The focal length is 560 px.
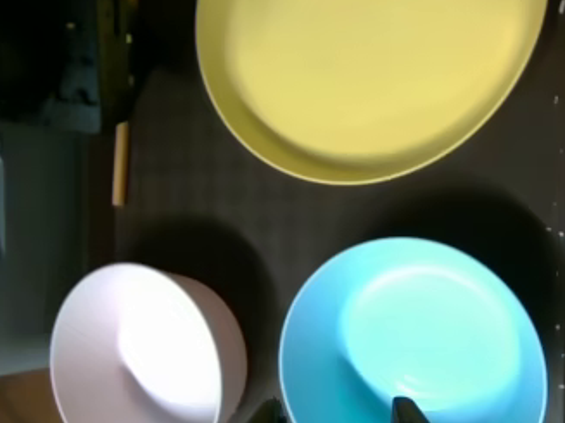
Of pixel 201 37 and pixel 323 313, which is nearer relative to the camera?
pixel 323 313

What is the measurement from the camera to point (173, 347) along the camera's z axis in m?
0.350

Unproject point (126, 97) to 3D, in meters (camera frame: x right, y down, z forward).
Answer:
(-0.077, -0.057, 0.291)

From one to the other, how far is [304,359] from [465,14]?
0.189 m

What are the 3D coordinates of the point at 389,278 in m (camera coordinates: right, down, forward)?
(0.056, 0.035, 0.285)

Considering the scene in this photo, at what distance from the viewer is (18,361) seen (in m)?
0.354

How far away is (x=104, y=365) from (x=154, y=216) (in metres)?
0.099

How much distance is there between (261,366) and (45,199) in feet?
0.567

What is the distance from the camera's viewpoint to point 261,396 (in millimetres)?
323

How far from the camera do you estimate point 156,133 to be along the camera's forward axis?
362 mm

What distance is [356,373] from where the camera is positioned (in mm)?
294

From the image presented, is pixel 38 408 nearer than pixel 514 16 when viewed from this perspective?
No

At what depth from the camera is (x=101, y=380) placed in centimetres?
35.4

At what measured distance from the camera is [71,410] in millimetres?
335

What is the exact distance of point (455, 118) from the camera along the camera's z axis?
0.273 meters

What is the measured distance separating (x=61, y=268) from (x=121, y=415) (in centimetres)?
10.2

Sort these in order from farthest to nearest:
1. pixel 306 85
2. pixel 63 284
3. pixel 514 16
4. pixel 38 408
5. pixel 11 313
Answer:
pixel 38 408 > pixel 63 284 > pixel 11 313 > pixel 306 85 > pixel 514 16

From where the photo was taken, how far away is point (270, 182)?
324 millimetres

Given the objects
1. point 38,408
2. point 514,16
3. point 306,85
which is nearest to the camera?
point 514,16

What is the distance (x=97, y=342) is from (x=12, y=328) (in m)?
0.048

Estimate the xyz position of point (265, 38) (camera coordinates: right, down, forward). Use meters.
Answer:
(-0.009, -0.097, 0.324)

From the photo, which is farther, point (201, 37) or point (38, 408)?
point (38, 408)

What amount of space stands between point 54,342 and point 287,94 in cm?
19.6
